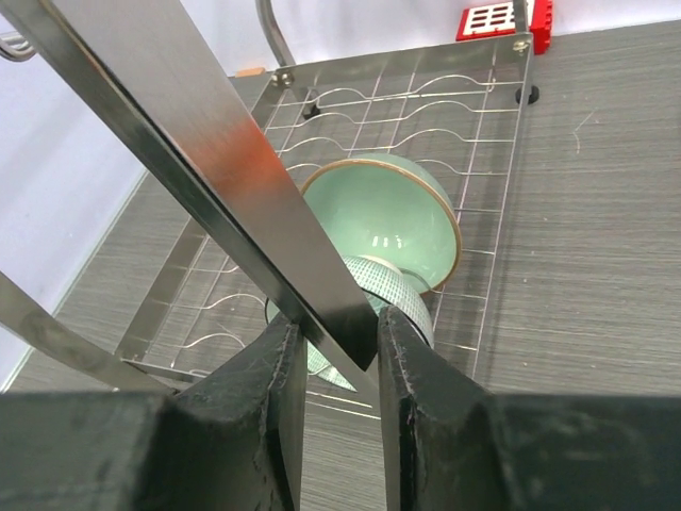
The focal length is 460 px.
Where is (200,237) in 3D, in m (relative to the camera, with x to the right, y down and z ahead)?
(-0.159, -0.020, 0.530)

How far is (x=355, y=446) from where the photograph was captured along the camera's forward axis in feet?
1.101

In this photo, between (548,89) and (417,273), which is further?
(548,89)

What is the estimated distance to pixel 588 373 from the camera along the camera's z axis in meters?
0.307

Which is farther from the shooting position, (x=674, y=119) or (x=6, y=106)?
(x=6, y=106)

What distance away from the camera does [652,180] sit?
372 millimetres

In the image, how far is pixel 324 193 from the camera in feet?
1.084

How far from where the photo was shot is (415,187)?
299 millimetres

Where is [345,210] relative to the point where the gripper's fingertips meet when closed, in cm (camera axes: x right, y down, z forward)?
(0.3, -5.3, 19.1)

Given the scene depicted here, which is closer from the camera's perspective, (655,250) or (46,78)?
(655,250)

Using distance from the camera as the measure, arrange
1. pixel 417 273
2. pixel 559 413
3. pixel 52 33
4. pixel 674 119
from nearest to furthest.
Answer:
pixel 559 413 < pixel 52 33 < pixel 417 273 < pixel 674 119

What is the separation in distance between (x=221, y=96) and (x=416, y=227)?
0.796ft

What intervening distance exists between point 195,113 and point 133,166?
0.723m

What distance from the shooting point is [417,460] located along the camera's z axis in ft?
0.200

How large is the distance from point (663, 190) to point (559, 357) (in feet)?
0.559

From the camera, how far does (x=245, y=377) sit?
87mm

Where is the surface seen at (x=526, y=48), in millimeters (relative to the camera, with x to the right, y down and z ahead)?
(200, -223, 490)

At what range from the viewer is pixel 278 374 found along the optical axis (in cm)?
8.9

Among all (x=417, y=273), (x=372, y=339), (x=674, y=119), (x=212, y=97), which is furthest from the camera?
(x=674, y=119)

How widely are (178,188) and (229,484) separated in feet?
0.176

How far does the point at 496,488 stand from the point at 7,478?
3.6 centimetres

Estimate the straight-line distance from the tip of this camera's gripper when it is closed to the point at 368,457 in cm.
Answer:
21.9

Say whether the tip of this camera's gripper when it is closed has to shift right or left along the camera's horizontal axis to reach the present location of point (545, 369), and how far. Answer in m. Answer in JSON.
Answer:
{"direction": "right", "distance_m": 0.144}

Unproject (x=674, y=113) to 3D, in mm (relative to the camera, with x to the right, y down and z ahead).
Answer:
(299, -127, 402)

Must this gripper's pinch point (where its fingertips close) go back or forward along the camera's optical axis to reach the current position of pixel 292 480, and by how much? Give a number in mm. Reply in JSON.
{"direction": "back", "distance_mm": 54}

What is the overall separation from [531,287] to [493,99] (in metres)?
0.238

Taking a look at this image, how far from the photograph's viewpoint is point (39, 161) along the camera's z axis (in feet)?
1.972
